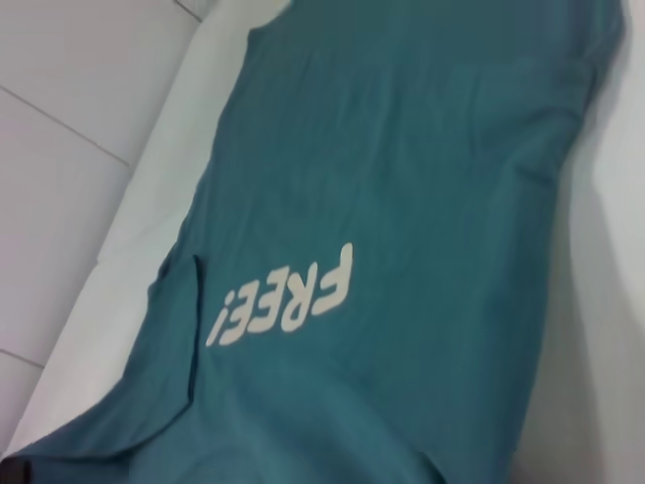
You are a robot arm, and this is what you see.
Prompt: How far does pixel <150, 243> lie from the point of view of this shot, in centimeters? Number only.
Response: 82.6

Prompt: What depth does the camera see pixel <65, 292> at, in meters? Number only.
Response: 1.056

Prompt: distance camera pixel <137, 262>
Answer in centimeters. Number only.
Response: 83.4

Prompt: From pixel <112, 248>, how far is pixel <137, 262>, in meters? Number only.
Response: 0.199

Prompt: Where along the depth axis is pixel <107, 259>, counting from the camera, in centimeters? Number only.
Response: 100.1

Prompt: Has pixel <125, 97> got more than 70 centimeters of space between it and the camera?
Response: yes

